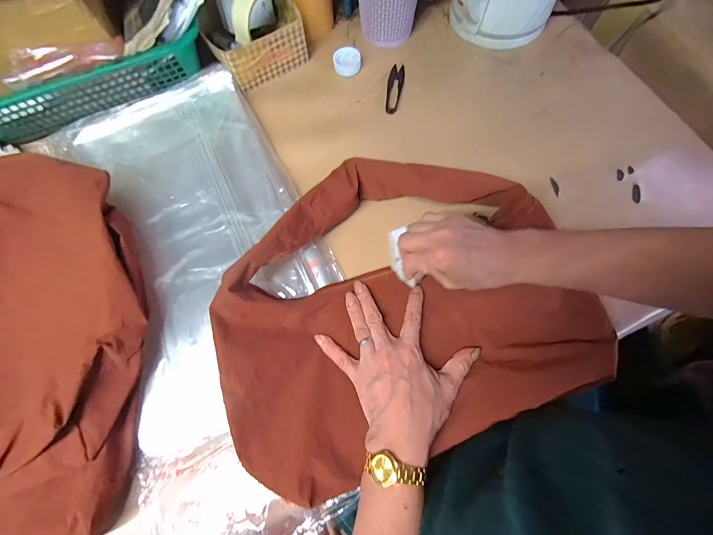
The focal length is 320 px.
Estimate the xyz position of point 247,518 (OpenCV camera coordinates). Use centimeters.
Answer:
(-10.5, 24.1, 30.4)

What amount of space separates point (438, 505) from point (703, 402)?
316mm

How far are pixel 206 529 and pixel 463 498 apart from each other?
0.25 metres

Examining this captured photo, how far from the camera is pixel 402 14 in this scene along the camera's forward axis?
46.9cm

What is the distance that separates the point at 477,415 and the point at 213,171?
1.386ft

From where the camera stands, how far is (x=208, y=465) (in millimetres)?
319

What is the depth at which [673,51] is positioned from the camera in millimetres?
528

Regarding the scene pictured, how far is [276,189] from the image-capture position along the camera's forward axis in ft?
1.35

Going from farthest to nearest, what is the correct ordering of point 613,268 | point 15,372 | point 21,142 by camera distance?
point 21,142 > point 15,372 > point 613,268

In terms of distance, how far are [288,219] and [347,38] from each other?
1.241ft

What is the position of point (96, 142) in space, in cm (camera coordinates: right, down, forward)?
(-35.6, -17.2, 43.2)

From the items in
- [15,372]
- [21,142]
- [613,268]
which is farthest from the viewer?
[21,142]

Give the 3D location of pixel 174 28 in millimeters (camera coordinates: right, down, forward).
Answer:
(-232, -304, 402)

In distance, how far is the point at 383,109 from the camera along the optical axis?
462mm

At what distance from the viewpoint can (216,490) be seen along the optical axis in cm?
31.3

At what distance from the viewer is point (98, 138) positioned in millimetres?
434

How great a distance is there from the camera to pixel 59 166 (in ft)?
1.23

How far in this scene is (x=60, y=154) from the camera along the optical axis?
42.5 centimetres

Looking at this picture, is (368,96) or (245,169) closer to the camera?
(245,169)

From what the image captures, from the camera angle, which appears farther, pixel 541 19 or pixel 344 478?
pixel 541 19

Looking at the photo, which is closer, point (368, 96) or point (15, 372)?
point (15, 372)

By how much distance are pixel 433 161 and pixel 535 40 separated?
0.24m

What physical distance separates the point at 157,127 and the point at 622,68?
68.5cm
